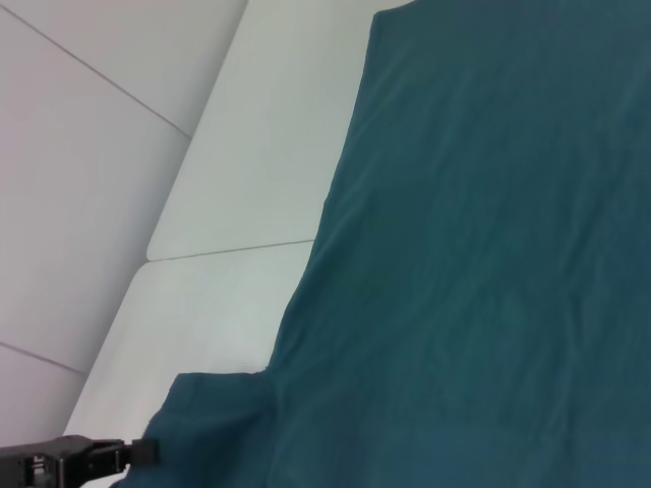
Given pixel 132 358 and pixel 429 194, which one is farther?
pixel 132 358

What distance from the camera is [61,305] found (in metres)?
0.821

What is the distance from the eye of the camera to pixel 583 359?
35.5 cm

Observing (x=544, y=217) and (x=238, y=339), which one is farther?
(x=238, y=339)

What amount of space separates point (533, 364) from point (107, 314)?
64.8 centimetres

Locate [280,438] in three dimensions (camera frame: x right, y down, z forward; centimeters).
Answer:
(-4.1, 15.3, 49.0)

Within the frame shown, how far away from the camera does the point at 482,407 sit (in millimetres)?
384

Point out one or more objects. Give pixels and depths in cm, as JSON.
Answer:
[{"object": "table", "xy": [223, 183], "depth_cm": 78.2}, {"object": "shirt", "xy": [487, 265], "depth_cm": 43.2}]

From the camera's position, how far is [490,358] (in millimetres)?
396

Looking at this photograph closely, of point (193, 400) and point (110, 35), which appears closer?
point (193, 400)

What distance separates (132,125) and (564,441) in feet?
2.467

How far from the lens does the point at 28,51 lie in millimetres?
811

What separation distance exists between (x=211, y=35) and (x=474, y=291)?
2.389 ft

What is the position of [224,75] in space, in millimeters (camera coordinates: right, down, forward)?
(-165, -259, 943)

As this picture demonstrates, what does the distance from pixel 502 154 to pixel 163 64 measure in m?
0.633

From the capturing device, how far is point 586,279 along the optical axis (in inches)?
14.84

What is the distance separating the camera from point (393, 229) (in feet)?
1.687

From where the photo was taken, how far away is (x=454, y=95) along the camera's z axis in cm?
54.5
